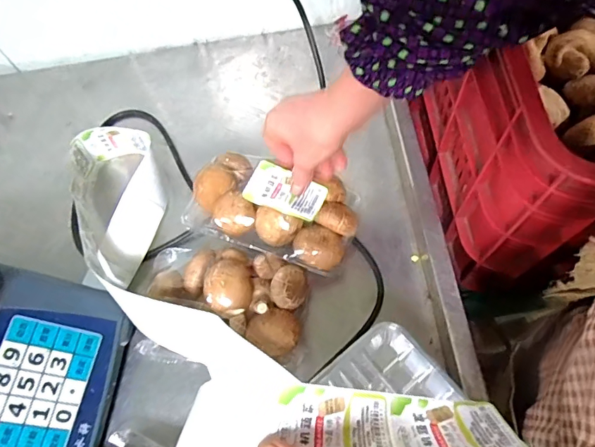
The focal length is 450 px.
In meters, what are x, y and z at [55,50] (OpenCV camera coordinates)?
(-0.337, -0.241, 0.635)

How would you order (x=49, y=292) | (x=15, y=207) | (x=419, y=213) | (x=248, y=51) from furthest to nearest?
(x=248, y=51) → (x=15, y=207) → (x=419, y=213) → (x=49, y=292)

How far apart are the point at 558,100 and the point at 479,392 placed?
0.259 m

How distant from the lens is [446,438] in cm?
29.3

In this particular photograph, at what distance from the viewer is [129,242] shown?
506 millimetres

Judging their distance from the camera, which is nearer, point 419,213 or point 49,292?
point 49,292

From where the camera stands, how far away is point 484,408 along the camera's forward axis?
12.40 inches

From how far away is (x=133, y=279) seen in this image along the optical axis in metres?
0.512

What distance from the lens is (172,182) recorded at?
56.4 centimetres

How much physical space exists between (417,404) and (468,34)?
0.802 feet

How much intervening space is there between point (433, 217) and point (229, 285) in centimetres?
22.2

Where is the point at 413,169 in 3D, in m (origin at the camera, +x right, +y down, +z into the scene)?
(0.132, -0.061, 0.517)

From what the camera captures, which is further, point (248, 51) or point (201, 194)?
point (248, 51)

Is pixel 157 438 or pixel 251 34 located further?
pixel 251 34

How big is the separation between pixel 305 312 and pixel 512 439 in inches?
8.67

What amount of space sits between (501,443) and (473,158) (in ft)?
0.781

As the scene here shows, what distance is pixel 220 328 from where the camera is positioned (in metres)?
0.422

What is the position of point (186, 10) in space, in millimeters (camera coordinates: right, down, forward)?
(-147, -281, 602)

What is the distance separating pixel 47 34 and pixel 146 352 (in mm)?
447

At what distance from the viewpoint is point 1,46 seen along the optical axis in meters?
0.617

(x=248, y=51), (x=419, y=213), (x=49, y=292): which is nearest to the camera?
(x=49, y=292)

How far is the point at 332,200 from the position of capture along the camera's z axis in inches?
19.07

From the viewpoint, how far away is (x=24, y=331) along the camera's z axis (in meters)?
0.418
